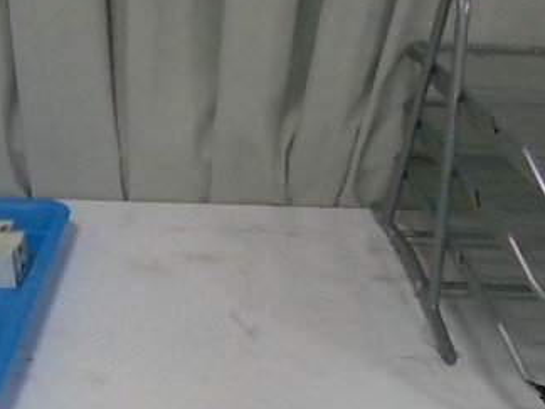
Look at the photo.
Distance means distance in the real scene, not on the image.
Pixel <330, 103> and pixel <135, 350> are 33.8 centimetres apart.
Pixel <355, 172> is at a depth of 76.9 centimetres.
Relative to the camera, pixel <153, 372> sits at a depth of 50.3 centimetres.
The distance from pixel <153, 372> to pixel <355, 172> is 36.1 centimetres.
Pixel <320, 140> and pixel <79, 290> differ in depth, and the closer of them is pixel <79, 290>.
